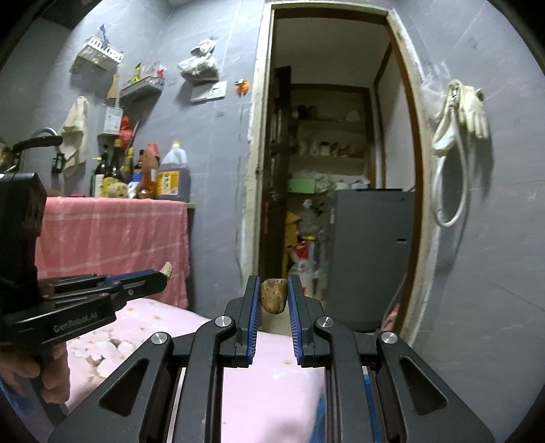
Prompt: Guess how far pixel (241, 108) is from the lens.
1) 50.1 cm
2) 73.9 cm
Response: 2)

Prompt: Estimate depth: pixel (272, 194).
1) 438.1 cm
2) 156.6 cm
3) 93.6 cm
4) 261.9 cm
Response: 2)

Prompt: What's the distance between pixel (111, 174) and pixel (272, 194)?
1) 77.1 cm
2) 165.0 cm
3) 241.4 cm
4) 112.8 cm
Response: 4)

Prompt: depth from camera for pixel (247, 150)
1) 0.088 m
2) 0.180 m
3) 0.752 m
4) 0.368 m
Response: 3)

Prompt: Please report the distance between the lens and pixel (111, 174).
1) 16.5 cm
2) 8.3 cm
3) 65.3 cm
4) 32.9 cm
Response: 3)

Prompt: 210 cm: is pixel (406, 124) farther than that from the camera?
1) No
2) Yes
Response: 1)

